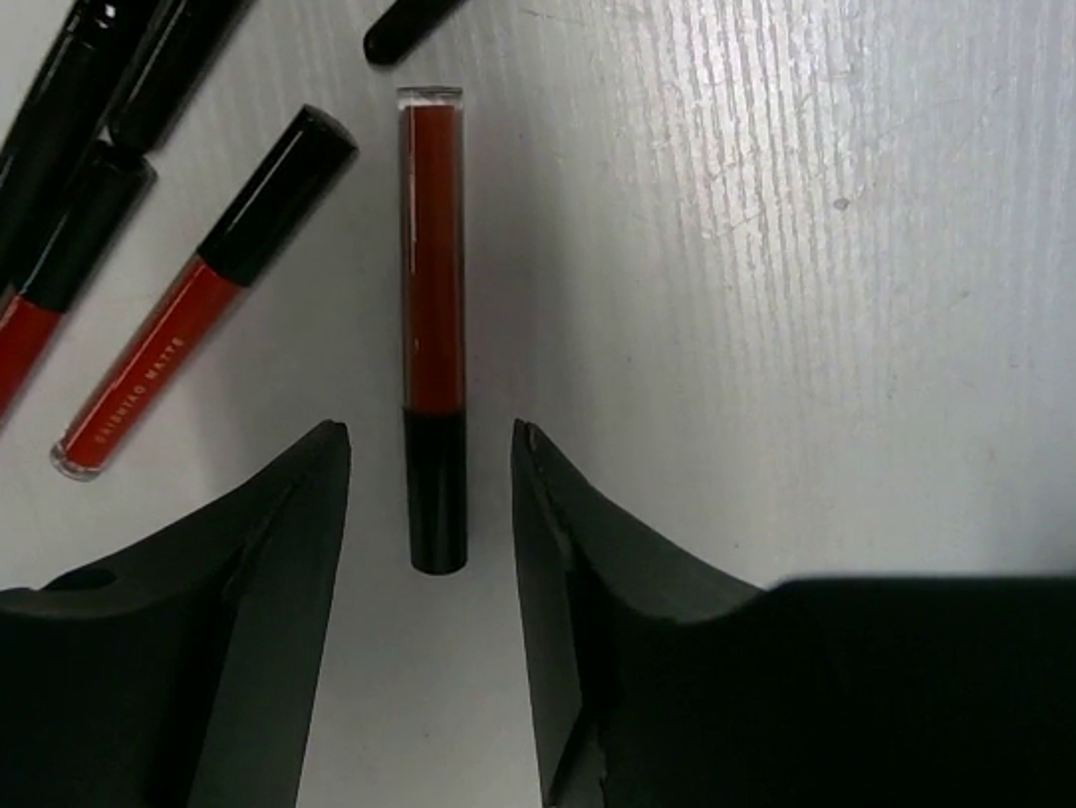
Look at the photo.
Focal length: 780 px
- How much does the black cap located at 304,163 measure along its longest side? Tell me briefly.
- Lengthwise, the black cap located at 304,163 comes in at around 40 mm.
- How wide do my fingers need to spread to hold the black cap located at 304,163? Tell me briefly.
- To fit around the black cap located at 304,163, the fingers should spread 13 mm.
